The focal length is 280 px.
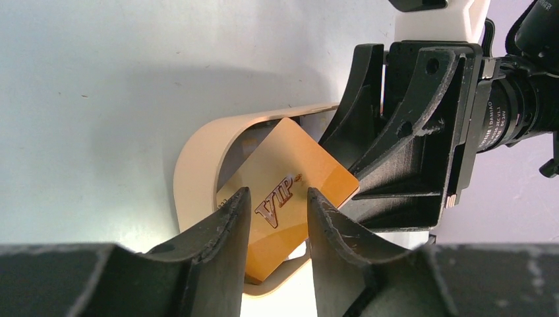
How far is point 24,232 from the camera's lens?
0.110m

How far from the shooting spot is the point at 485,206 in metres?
0.679

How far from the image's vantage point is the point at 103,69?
0.126 m

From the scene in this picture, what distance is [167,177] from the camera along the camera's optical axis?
0.506 ft

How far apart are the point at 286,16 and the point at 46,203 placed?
195 mm

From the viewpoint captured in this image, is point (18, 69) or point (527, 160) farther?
point (527, 160)

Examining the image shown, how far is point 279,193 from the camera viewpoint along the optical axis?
15.6cm

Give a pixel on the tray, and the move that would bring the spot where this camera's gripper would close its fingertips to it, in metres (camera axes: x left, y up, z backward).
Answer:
(198,151), offset (0.041, 0.022, 0.004)

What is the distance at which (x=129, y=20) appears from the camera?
132 mm

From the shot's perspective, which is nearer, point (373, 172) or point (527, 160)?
point (373, 172)

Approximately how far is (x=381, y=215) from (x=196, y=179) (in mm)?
111

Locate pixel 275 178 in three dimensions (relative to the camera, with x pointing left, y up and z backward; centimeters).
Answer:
(0.3, -1.1, -15.7)

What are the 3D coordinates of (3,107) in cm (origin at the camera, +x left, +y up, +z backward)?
(10.1, 1.9, -10.2)

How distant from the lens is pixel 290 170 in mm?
154

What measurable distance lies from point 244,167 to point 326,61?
0.160 metres

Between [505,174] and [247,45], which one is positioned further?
[505,174]

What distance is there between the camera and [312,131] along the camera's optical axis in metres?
0.235

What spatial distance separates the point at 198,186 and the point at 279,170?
4.4cm

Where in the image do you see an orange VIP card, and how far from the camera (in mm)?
(290, 172), 154 mm
